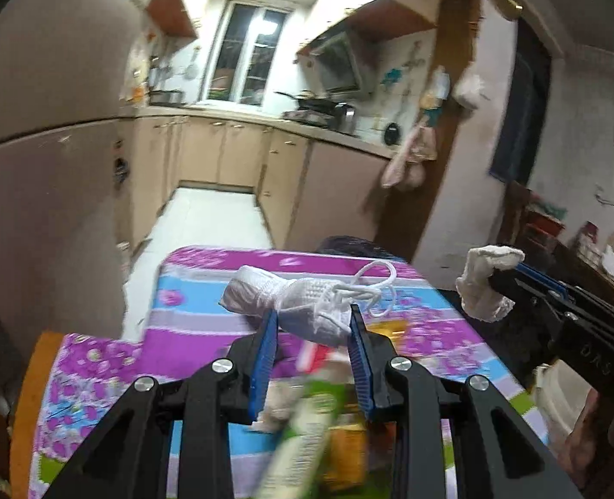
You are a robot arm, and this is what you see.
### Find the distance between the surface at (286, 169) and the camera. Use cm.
147.9 cm

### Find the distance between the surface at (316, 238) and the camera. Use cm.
138.5 cm

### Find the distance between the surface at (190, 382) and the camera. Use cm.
6.7 cm

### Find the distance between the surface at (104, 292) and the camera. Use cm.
63.3 cm

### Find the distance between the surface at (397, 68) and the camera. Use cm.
134.4 cm

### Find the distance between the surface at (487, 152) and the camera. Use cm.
109.7 cm

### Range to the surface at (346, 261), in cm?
60.3 cm

